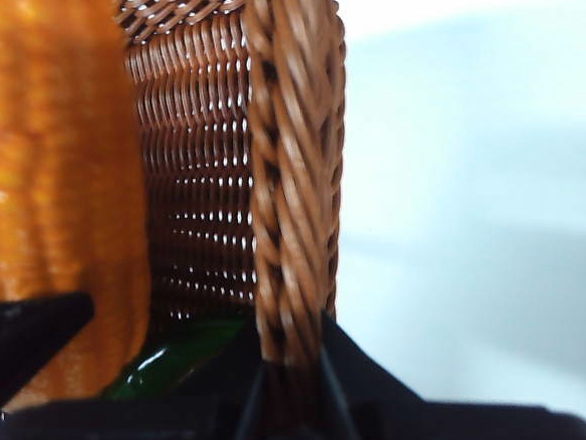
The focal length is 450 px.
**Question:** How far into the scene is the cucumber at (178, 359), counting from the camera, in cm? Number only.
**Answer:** 16.3

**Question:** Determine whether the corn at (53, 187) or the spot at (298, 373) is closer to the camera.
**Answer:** spot at (298, 373)

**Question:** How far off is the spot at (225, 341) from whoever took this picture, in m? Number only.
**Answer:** 0.167

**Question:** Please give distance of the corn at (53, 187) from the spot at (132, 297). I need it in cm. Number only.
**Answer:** 4.9

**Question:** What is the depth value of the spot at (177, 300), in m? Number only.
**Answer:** 0.203

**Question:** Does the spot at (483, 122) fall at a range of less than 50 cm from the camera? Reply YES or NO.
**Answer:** YES.

